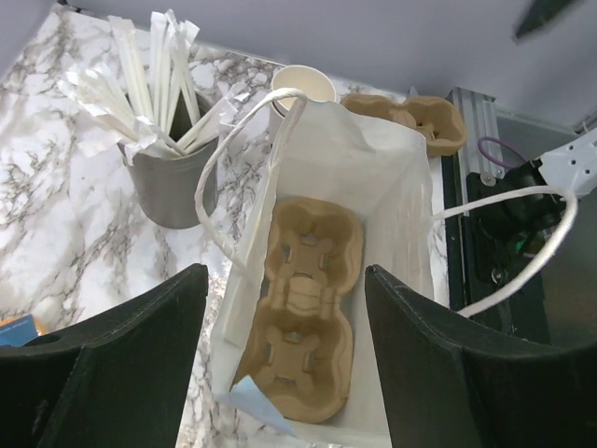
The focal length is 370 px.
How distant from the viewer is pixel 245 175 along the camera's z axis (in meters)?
0.552

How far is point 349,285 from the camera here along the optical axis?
0.360m

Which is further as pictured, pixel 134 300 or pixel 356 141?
pixel 356 141

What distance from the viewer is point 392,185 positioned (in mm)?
335

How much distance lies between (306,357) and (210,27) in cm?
61.2

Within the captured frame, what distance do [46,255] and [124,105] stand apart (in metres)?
0.223

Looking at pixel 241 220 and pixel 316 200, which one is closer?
pixel 316 200

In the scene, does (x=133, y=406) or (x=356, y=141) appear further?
(x=356, y=141)

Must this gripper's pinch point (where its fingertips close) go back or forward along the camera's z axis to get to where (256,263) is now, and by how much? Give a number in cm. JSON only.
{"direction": "forward", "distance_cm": 9.0}

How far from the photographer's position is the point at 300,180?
37.7 cm

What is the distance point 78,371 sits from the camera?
6.4 cm

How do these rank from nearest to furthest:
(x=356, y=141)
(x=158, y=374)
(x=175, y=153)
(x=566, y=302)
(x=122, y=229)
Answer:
(x=158, y=374)
(x=356, y=141)
(x=175, y=153)
(x=122, y=229)
(x=566, y=302)

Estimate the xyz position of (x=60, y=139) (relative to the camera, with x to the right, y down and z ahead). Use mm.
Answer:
(-343, -127, 515)

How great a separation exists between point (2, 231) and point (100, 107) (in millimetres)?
267

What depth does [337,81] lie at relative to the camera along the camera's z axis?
684mm

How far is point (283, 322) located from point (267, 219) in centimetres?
14.7

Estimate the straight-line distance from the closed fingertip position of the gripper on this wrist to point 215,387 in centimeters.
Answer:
8.6

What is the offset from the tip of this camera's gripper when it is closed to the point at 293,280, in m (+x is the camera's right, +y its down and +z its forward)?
(-0.001, 0.032, 0.210)

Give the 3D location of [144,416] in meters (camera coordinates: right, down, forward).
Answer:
(-0.039, 0.047, 0.091)

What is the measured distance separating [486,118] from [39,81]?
781mm

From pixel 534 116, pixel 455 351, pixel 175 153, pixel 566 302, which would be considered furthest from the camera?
pixel 534 116

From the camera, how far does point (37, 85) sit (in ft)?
1.791

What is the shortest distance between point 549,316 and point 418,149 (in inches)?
16.98

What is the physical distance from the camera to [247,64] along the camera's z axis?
2.138ft

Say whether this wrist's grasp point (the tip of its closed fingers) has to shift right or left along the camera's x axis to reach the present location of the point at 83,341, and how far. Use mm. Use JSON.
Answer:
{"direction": "left", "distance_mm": 39}

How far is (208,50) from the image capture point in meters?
0.647

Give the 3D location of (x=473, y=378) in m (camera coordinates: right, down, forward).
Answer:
(0.028, 0.024, 0.059)
